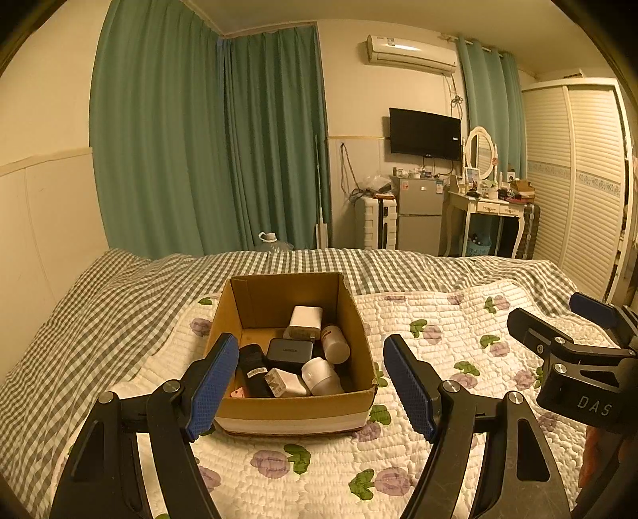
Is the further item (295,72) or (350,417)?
(295,72)

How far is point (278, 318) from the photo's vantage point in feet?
1.37

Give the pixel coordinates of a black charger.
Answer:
(288, 351)

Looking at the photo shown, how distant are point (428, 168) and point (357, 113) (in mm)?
809

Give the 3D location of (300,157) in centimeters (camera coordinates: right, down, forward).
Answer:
(-7.3, -106.0, 206.5)

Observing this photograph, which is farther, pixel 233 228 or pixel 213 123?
pixel 233 228

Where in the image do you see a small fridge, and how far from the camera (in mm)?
(419, 213), 1767 mm

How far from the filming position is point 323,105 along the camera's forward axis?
1789mm

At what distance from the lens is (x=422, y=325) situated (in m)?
0.41

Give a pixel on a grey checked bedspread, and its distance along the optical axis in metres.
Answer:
(119, 288), 0.450 metres

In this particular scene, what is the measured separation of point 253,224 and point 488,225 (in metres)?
2.40

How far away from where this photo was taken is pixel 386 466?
0.21 meters

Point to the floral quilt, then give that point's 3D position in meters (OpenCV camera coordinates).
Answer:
[438, 339], at (0.233, 0.119, 0.385)

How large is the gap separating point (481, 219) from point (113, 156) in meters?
2.83

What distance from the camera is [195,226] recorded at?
1479mm

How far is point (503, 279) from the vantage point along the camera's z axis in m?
0.44

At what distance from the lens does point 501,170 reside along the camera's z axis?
1.73 metres

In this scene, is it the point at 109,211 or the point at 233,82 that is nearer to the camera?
the point at 109,211

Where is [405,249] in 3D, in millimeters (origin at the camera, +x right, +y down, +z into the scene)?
(797, -195, 1905)

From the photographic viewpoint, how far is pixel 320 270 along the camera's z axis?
0.56 m

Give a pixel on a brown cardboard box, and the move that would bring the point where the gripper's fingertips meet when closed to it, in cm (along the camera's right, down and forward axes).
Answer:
[295, 405], offset (-1.2, 8.8, 7.6)

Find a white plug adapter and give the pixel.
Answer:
(285, 382)

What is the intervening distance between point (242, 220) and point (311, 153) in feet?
2.98
